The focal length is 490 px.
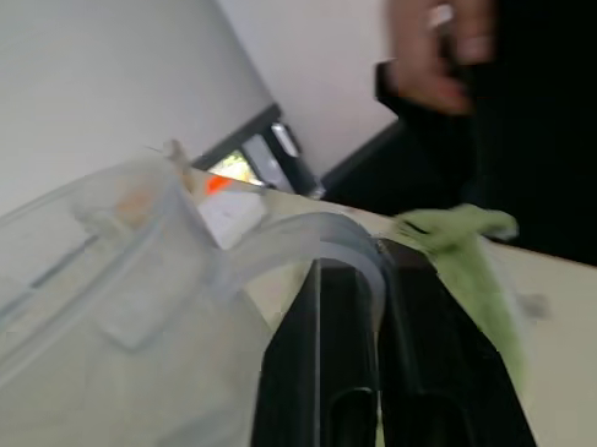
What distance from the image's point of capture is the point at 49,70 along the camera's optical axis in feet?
2.662

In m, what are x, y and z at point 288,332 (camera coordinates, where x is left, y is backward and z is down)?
(0.001, -0.070, 0.016)

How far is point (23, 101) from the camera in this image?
80.6 centimetres

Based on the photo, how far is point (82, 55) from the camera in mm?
821

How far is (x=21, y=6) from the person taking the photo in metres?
0.799

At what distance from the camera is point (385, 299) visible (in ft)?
0.246

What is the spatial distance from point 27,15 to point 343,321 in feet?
3.057

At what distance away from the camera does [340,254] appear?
0.082 m

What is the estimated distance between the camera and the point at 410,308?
6.9 centimetres

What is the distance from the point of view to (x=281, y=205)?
544 mm

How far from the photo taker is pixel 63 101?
81.8 cm

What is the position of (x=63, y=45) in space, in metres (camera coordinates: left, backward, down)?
(0.391, -0.814, -0.296)

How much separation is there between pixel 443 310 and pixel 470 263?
0.205 metres

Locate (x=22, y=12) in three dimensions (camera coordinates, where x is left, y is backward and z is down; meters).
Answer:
(0.450, -0.800, -0.345)
